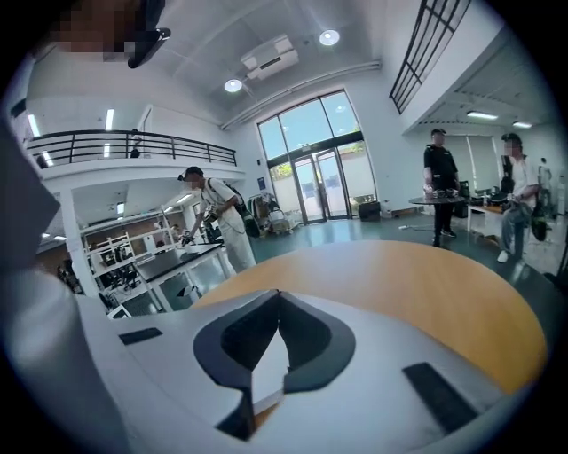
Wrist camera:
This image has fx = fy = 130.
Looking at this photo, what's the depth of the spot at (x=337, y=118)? 129.5 inches.
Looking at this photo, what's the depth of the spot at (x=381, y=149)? 113.5 inches.
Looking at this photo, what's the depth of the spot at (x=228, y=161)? 176.9 inches.
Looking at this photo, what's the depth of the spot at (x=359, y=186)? 142.2 inches.
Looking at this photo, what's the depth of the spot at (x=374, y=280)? 12.3 inches.
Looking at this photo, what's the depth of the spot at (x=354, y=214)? 152.9 inches.
